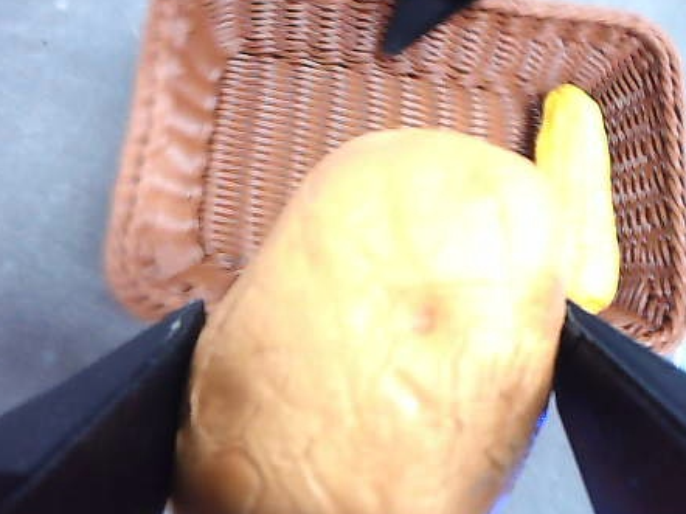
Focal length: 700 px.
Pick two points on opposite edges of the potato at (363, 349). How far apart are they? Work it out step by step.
True span ≈ 5.6 cm
Opposite edges: (207, 320), (550, 384)
Span in pixels = √((550 − 207)² + (384 − 320)²) = 349 px
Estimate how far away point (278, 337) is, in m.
0.103
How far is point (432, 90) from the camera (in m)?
0.483
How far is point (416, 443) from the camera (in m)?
0.096
